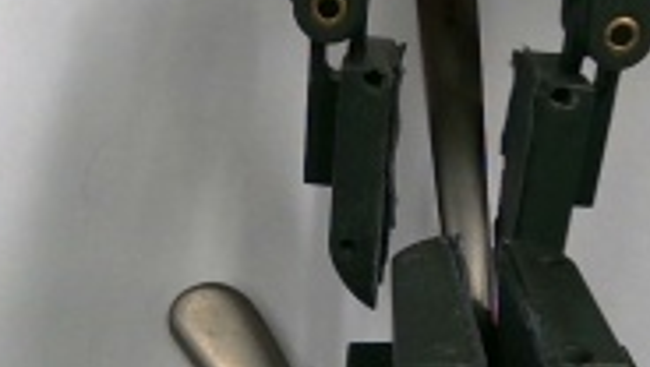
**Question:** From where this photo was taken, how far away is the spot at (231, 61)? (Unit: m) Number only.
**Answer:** 0.214

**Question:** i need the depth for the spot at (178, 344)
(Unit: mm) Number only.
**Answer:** 172

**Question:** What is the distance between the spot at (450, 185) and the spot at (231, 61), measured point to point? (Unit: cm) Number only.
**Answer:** 9.8

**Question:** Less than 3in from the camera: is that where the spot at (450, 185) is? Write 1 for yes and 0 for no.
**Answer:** 0

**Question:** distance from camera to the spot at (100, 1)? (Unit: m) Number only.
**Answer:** 0.226

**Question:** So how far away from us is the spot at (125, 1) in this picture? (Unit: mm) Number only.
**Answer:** 226

